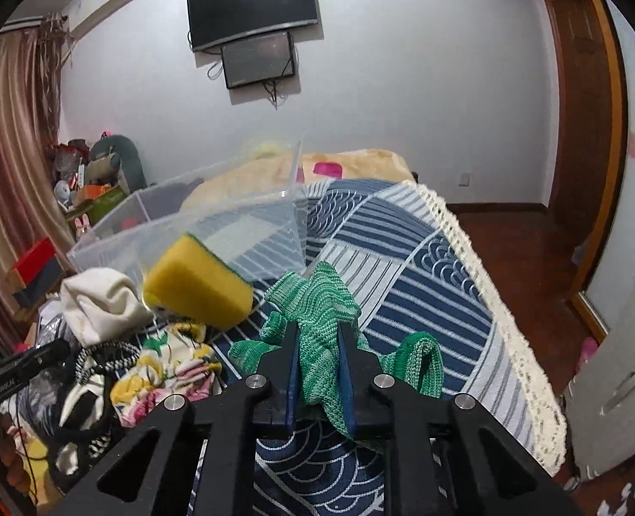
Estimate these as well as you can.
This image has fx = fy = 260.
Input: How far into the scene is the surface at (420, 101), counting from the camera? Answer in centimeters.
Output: 127.5 cm
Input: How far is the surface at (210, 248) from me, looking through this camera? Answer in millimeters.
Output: 190 mm
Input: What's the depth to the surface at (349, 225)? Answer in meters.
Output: 0.225 m
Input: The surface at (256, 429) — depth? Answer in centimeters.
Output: 6.3 cm
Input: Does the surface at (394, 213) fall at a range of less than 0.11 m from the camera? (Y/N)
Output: N
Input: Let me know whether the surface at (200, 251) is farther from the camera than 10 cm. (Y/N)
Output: Y
